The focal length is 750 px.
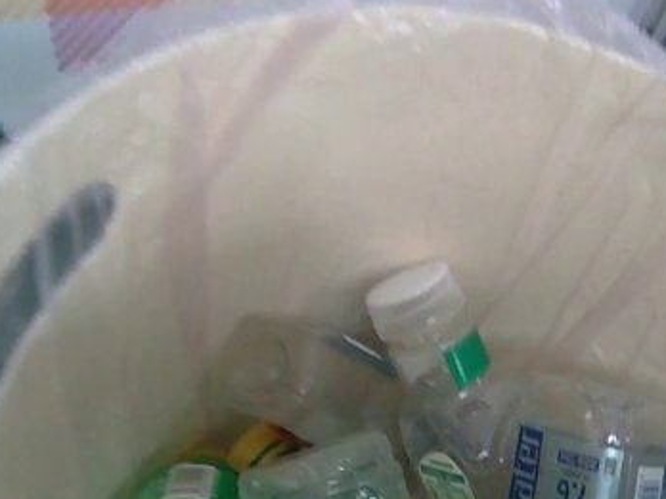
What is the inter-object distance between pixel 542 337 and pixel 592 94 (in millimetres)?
129

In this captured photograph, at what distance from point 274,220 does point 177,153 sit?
63mm

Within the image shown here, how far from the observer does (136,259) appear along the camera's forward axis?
25.2 centimetres

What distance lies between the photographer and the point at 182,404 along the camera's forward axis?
1.118 feet

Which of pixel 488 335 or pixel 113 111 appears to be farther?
pixel 488 335

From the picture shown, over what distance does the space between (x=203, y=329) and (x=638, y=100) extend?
0.626 ft

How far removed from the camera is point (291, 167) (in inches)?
10.81

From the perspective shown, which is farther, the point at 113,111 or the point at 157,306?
the point at 157,306

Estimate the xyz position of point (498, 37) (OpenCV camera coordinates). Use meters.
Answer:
(0.055, -0.070, 0.246)

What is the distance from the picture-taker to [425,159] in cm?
28.8

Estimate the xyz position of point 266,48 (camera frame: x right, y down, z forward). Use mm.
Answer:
(-19, -60, 231)

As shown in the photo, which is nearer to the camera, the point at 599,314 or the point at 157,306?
the point at 157,306

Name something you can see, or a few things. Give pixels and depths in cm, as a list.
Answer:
- bin [630, 228]: 27.9 cm

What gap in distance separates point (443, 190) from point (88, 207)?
0.458 ft

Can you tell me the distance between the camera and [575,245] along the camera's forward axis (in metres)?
0.30

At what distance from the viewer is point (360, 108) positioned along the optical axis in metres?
0.26

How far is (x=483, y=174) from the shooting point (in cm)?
29.3

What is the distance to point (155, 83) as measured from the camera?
214 millimetres
